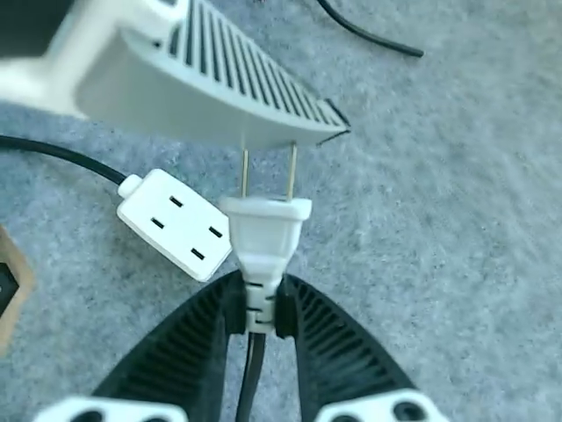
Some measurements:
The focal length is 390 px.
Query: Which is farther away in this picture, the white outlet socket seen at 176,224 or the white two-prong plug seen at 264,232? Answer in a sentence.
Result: Of the white outlet socket seen at 176,224 and the white two-prong plug seen at 264,232, the one farther from the camera is the white outlet socket.
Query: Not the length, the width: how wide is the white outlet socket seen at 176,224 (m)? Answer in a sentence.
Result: The white outlet socket seen at 176,224 is roughly 0.029 m across.
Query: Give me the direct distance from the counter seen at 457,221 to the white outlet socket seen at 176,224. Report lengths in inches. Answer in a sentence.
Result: The distance of the counter seen at 457,221 from the white outlet socket seen at 176,224 is about 5.5 in.
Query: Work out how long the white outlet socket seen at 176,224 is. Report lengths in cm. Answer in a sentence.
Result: The longest visible dimension of the white outlet socket seen at 176,224 is 5.8 cm.
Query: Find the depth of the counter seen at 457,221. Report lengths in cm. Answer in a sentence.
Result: From where the picture was taken, the counter seen at 457,221 is about 20.5 cm away.
